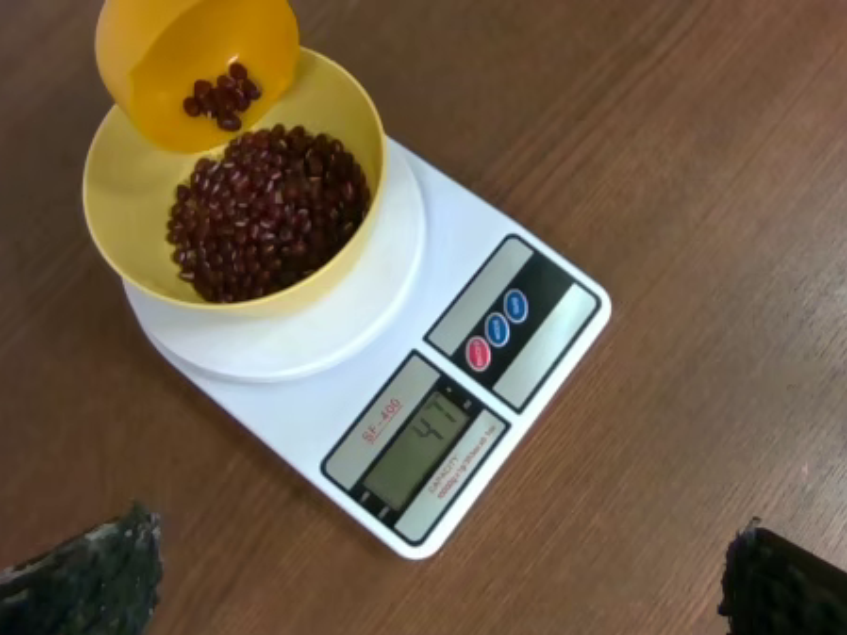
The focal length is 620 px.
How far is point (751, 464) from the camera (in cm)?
28.1
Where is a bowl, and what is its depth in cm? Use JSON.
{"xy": [234, 208], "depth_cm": 27.0}
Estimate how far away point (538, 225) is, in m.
0.32
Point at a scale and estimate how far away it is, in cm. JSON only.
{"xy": [434, 385], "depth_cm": 27.6}
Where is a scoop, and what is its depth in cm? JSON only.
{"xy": [197, 70], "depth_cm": 20.4}
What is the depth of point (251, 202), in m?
0.27
